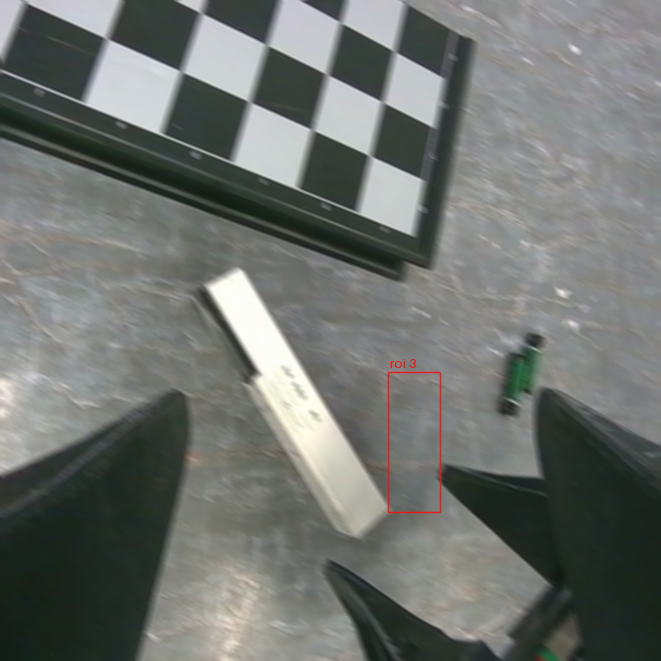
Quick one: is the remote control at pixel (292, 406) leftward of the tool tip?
yes
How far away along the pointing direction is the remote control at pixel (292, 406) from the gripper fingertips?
8.3 cm
